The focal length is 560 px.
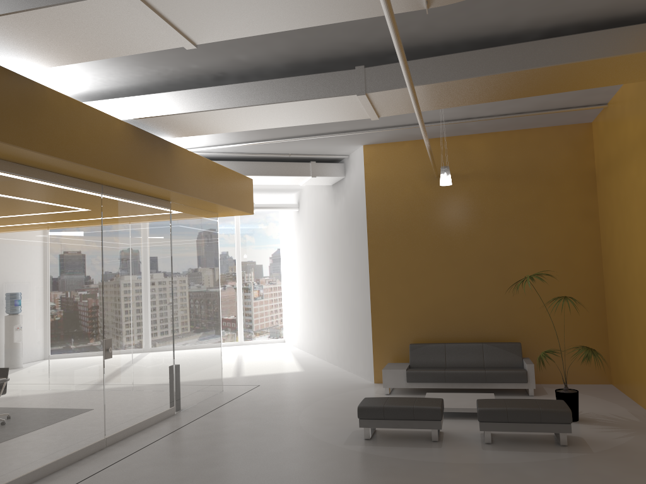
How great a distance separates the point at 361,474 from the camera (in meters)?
5.59

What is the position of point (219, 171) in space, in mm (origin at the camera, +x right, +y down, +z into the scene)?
(-1750, -1197, 9437)

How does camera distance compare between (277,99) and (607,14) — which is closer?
(607,14)

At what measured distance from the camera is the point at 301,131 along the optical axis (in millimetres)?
9542

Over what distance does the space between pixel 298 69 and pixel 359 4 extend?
2.41m

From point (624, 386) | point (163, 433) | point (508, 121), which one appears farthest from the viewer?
point (508, 121)

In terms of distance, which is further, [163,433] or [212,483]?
[163,433]

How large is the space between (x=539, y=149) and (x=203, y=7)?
7317 mm

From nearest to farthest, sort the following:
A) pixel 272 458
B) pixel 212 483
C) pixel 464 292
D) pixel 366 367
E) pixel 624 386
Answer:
pixel 212 483, pixel 272 458, pixel 624 386, pixel 464 292, pixel 366 367

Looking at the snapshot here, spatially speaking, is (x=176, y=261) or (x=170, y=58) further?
(x=176, y=261)

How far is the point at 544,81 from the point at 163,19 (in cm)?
414

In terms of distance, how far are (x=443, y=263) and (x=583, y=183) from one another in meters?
2.77

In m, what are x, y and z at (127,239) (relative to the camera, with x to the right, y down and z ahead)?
(-2.66, -0.04, 7.61)

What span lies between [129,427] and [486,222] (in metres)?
6.73

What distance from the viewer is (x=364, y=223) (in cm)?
1070

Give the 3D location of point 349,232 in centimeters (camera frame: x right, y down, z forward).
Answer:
(54, -19, 1163)

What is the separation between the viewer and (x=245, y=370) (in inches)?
497

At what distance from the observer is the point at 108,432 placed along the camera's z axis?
6.98m

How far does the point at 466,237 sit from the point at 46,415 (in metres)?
7.21

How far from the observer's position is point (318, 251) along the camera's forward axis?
45.7 ft

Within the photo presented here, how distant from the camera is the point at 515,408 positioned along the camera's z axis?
6.35m

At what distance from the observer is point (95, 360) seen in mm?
6822

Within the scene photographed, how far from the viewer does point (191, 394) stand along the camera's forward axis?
29.8 ft
